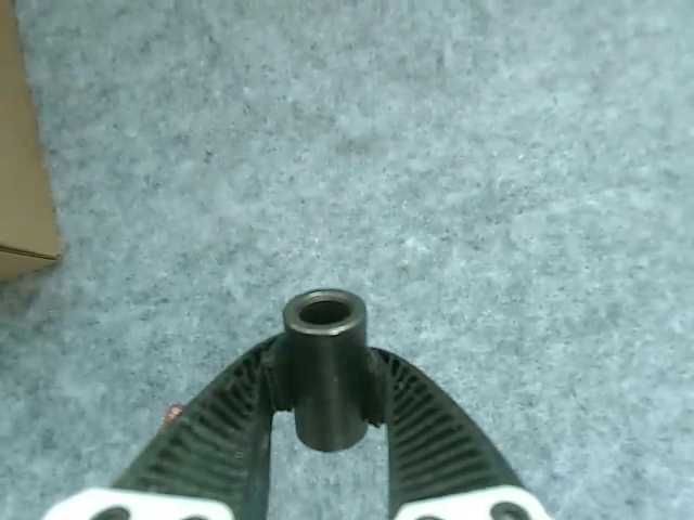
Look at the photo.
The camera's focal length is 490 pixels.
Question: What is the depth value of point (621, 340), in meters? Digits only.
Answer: 0.151

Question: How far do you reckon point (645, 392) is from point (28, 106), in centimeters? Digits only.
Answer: 24.2

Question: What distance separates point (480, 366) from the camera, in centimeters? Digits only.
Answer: 15.6

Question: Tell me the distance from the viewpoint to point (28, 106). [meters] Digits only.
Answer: 0.192

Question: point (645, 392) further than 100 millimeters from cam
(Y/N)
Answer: Y.

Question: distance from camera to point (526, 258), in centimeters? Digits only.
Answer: 15.9

